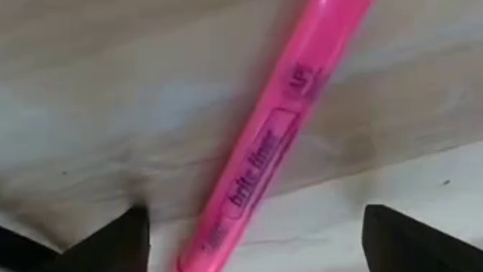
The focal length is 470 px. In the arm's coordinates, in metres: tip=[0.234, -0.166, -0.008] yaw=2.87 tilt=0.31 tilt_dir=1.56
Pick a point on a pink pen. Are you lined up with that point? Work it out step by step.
Pink pen: pixel (268, 157)
Spot straight below the gripper: (252, 215)
Gap right in the image ≈ 0.001 m
Gap up in the image ≈ 0.022 m
Image right, in the arm's axes = (cos(yaw), sin(yaw)) = (cos(2.87), sin(2.87)) = (-0.963, 0.268)
Image up, in the arm's axes = (-sin(yaw), cos(yaw)) = (-0.268, -0.963)
Move = gap right · image right + gap up · image up = 0.001 · (-0.963, 0.268) + 0.022 · (-0.268, -0.963) = (-0.007, -0.021) m
Target = tip + move = (0.234, -0.166) + (-0.007, -0.021) = (0.227, -0.187) m
Distance to move = √((-0.007)² + (-0.021)²) = 0.022 m
Lined up (within 0.02 m)? 0.022 ≥ 0.02, so no
